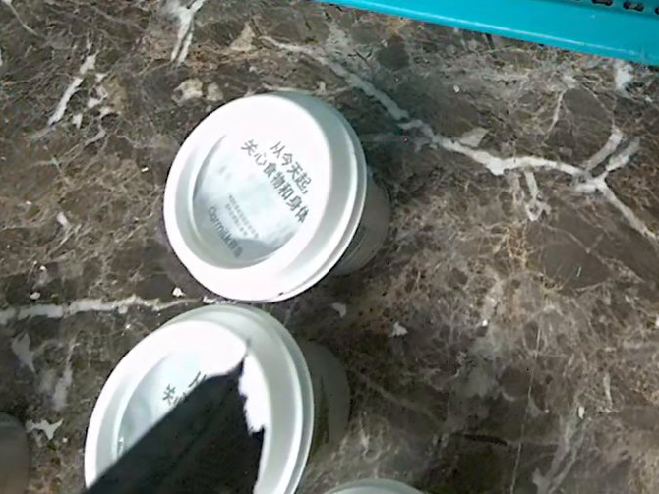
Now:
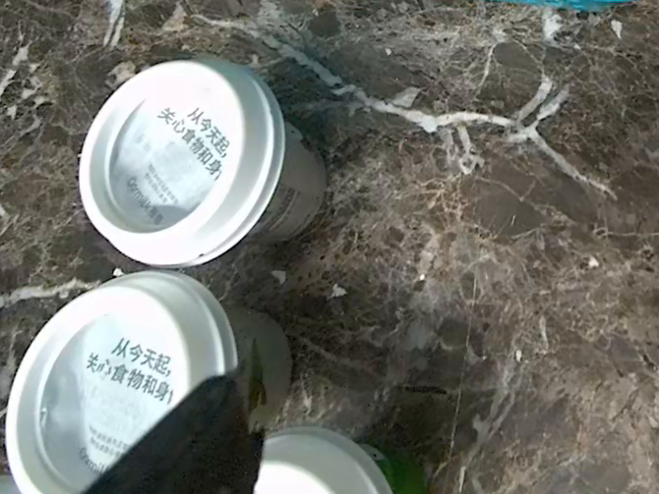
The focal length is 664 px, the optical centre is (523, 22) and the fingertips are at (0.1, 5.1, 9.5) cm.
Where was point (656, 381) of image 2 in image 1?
out of view
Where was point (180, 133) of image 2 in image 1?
[262, 166]
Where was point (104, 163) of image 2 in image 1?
[188, 192]
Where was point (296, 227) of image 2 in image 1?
[360, 261]
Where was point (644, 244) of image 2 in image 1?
out of view
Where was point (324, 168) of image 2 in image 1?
[389, 203]
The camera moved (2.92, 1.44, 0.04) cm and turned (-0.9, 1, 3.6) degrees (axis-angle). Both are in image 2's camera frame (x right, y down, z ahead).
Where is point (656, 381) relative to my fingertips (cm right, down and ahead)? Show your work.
Same point in image 1: out of view, so can't triangulate
Depth ≈ 25.3 cm
Right of the camera ≈ 5.1 cm
Down from the camera ≈ 12.8 cm
Offset = (right, down, depth) - fingertips = (5.1, 12.8, 25.3) - (0.1, 5.1, 9.5) = (5.0, 7.7, 15.8) cm
Between the fingers? no
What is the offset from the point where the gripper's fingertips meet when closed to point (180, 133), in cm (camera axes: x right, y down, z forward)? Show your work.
Same point in image 1: (262, 166)
Lens distortion: small
With the camera's turn undone = (262, 166) rotated by (0.9, -1, -3.6) degrees = (259, 173)
Shift in x = 259 - 180 = 79 px
Pixels from centre = 259 - 523 = -264 px
Depth = (focal length × move right - pixels from centre × move ahead) / shift = (664 × 2.92 - (-264) × 0.04) / 79 = (1938.88 - (-10.56)) / 79 = 1949.44 / 79 = 24.7 cm
Right of the camera ≈ -12.8 cm
Down from the camera ≈ 3.8 cm
Offset = (right, down, depth) - fingertips = (-12.8, 3.8, 24.7) - (0.1, 5.1, 9.5) = (-12.9, -1.3, 15.2) cm
Between the fingers? no
